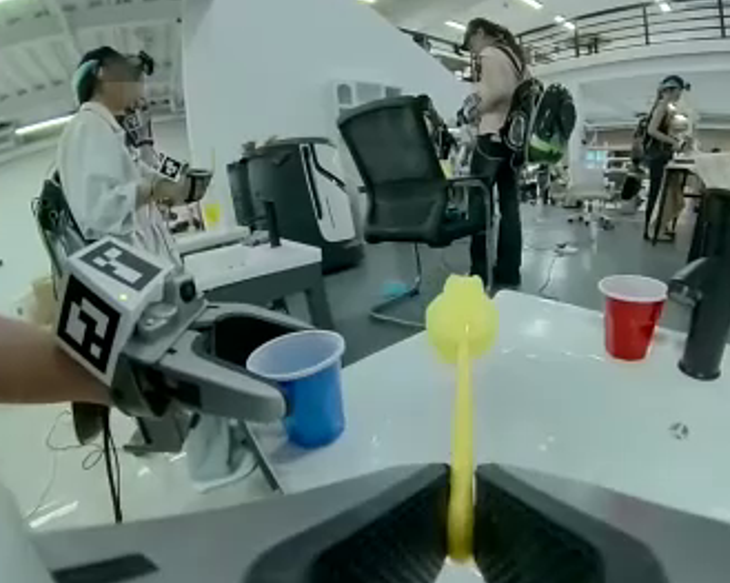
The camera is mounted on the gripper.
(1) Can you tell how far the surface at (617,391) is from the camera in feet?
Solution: Around 0.8 ft.
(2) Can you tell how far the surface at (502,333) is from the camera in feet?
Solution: Around 1.3 ft.
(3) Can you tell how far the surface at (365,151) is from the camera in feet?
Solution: Around 4.7 ft.
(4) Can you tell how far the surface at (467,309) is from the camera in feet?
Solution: Around 0.5 ft.
